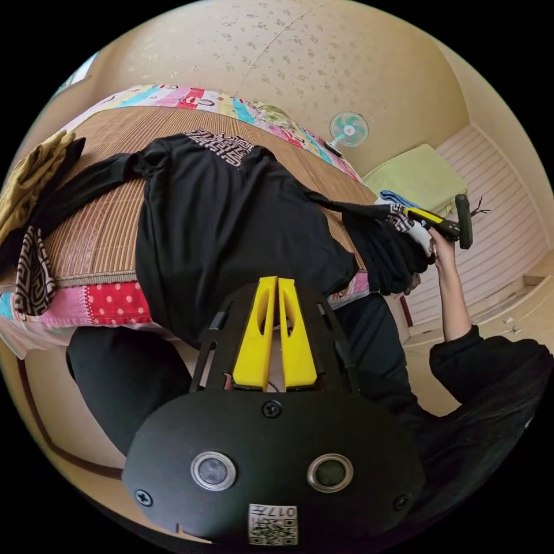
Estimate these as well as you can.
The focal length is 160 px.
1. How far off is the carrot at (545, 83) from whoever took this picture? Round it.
I don't see any carrot in this image.
